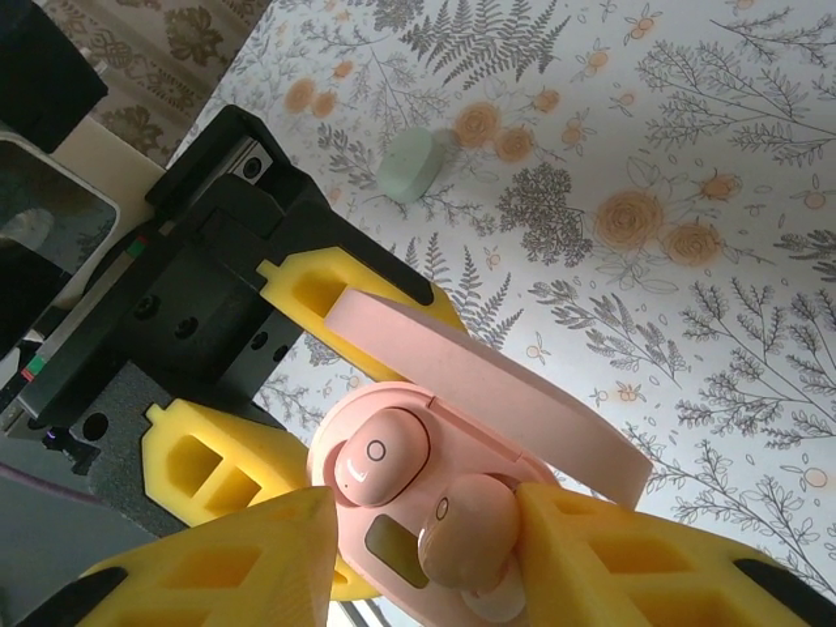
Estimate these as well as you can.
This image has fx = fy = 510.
Based on the photo, the length of the seated earbud seen at (384, 456) is estimated at 2 cm.
The seated earbud seen at (384, 456) has a depth from the camera of 10 cm.
